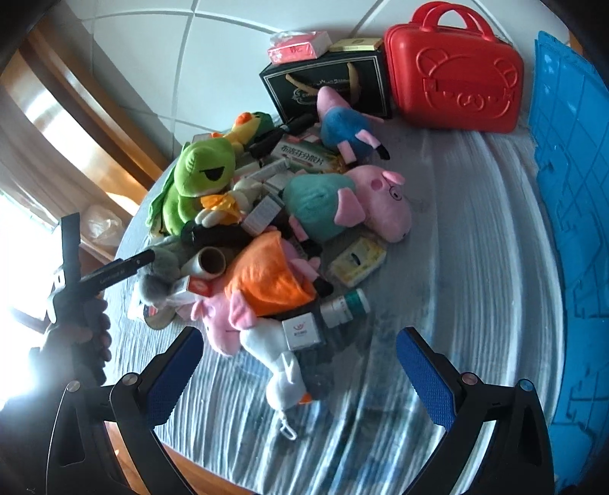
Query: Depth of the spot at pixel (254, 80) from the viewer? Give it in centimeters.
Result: Roughly 52.4 cm.
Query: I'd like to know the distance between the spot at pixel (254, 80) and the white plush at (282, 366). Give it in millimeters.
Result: Roughly 709 mm.
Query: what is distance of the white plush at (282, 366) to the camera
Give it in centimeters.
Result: Roughly 26.0 cm.
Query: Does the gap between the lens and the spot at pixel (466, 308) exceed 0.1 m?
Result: Yes.
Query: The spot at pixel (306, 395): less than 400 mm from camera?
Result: Yes.
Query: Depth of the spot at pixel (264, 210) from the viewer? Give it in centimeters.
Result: Roughly 32.1 cm.
